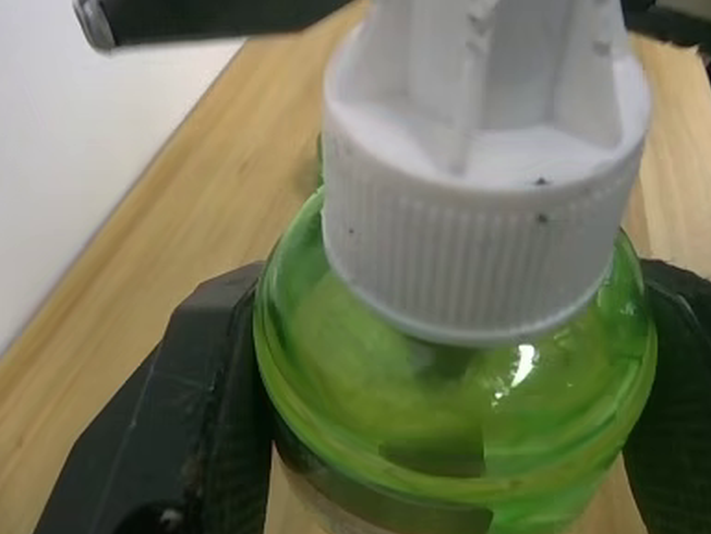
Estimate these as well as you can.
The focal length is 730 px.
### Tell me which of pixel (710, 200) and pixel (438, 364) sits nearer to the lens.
pixel (438, 364)

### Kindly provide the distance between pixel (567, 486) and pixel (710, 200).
roughly 33.1 cm

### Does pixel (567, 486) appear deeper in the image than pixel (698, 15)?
no

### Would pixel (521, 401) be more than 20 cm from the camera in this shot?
no

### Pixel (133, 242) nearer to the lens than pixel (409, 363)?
no

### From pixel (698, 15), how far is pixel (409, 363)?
roughly 7.3 cm

